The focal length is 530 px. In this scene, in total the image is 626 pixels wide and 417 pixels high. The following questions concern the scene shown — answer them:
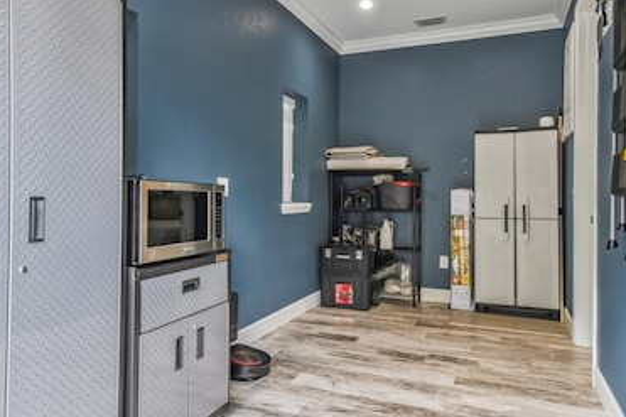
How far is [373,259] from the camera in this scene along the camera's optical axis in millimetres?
5211

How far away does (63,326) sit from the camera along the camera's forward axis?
1609 mm

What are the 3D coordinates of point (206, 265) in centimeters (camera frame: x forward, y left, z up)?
(234, 48, -25)

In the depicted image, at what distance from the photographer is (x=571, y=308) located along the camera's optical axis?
441 centimetres

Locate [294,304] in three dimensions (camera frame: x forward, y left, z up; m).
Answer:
(4.65, 0.17, -0.84)

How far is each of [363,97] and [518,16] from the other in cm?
170

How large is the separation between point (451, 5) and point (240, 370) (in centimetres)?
362

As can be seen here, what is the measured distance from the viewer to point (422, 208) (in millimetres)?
5656

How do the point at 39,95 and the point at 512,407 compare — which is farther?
the point at 512,407

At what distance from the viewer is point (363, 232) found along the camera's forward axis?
5.48 meters

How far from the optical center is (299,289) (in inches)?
188

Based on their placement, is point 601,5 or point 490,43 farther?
point 490,43

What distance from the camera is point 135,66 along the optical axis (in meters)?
2.59

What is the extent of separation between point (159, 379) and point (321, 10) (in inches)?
150

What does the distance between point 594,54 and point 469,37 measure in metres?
1.82

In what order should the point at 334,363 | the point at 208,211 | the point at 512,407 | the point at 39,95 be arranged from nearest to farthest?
the point at 39,95 → the point at 208,211 → the point at 512,407 → the point at 334,363

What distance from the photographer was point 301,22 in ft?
15.6

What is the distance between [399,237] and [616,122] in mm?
3496

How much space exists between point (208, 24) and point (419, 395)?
8.27ft

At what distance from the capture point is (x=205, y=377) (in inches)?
93.2

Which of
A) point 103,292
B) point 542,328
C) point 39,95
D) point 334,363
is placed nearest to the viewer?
point 39,95

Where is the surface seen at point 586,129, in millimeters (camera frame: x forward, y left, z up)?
(3834, -1920, 568)

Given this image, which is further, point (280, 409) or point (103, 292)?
point (280, 409)
